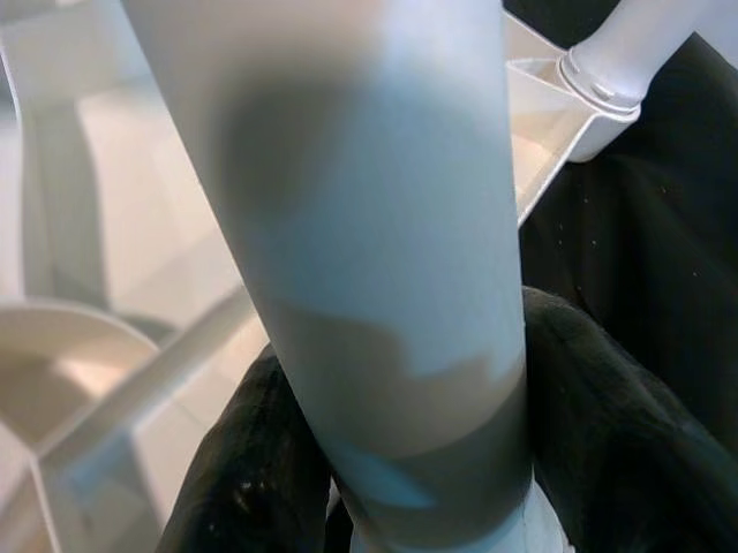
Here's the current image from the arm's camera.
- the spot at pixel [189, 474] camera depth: 6.4 cm.
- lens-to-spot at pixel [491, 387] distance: 6.1 cm.
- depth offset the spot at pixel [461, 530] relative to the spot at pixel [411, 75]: 2.1 cm.
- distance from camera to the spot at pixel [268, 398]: 6.6 cm.
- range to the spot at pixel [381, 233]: 5.1 cm.
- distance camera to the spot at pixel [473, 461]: 6.5 cm.
